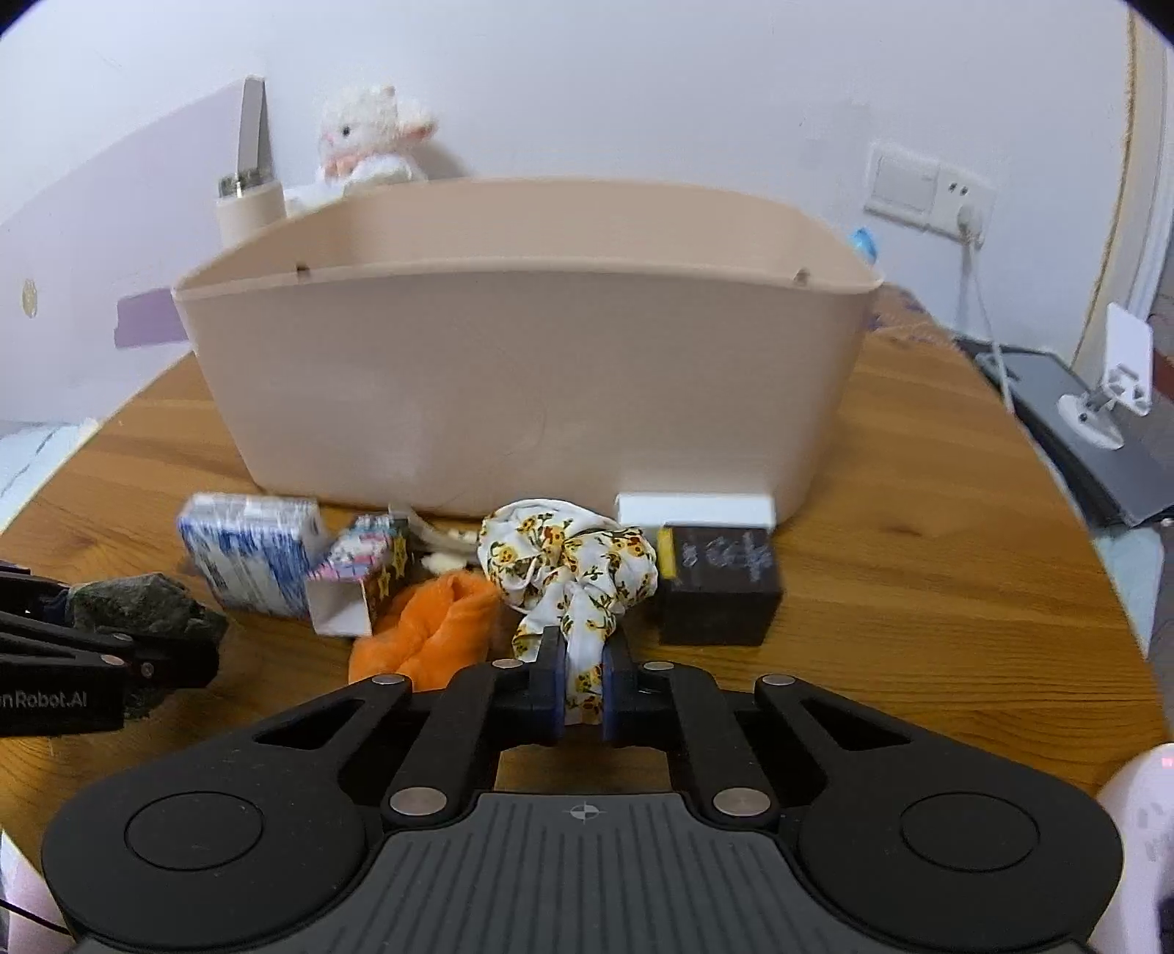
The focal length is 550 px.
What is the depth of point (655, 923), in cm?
3.9
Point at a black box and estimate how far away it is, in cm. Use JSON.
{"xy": [715, 583], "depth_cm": 17.5}
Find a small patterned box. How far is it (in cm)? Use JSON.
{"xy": [364, 577], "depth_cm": 17.0}
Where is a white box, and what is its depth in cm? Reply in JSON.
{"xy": [694, 507], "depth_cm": 19.9}
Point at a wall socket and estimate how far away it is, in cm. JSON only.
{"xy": [928, 187], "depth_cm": 45.9}
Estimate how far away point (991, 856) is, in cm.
3.8
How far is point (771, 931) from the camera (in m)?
0.04
